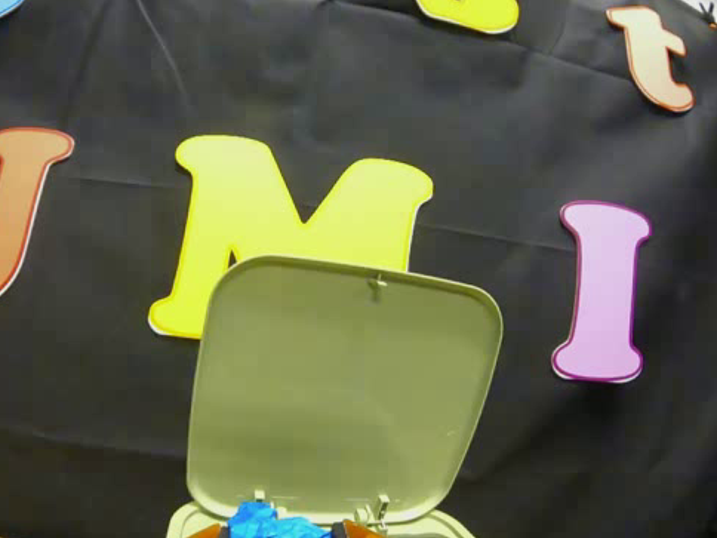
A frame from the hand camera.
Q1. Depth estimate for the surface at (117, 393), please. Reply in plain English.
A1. Along the camera's viewing axis, the surface at (117, 393) is 49.2 cm out.

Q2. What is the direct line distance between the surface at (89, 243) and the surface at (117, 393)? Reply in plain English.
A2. Going straight from the surface at (89, 243) to the surface at (117, 393) covers 21.0 cm.

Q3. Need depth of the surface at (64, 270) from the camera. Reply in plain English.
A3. The scene depth at the surface at (64, 270) is 48.4 cm.

